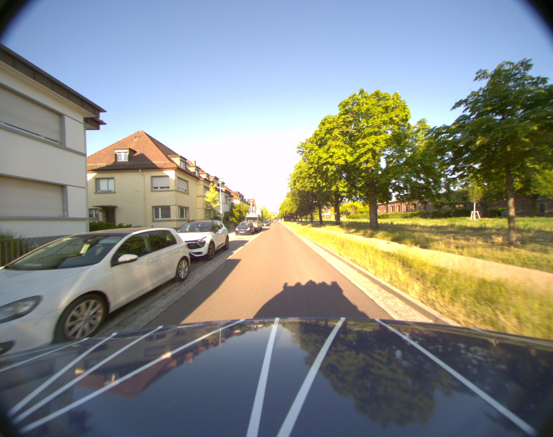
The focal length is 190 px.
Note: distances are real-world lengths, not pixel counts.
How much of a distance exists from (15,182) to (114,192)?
14.3 m

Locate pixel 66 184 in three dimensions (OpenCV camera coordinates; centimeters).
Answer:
(-918, -156, 842)

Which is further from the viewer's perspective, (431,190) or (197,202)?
(197,202)

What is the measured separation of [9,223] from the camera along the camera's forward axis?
657cm

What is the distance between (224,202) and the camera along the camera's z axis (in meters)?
34.8

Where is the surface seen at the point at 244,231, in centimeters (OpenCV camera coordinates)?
(-343, 117, 2032)

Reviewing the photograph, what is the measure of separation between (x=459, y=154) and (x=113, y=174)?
2607cm

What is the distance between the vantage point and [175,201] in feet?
63.4

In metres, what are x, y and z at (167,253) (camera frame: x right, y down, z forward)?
(-2.63, 0.79, 4.64)

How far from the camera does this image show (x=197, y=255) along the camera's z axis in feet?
23.3

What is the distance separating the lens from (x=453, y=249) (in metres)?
6.87

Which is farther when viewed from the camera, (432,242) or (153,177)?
(153,177)

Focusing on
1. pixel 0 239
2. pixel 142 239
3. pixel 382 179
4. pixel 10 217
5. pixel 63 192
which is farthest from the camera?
pixel 382 179

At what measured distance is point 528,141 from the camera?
521 centimetres

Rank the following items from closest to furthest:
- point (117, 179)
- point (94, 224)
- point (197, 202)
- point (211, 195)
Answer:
point (94, 224)
point (117, 179)
point (197, 202)
point (211, 195)

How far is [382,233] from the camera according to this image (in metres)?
12.3

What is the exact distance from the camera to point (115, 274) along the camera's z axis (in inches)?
122

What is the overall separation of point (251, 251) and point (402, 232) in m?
9.54

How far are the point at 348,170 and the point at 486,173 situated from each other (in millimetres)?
11585

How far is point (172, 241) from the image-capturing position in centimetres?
516

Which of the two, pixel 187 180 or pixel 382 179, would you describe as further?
pixel 187 180

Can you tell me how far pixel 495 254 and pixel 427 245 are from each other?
7.84ft

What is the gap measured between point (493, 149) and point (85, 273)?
1140 centimetres
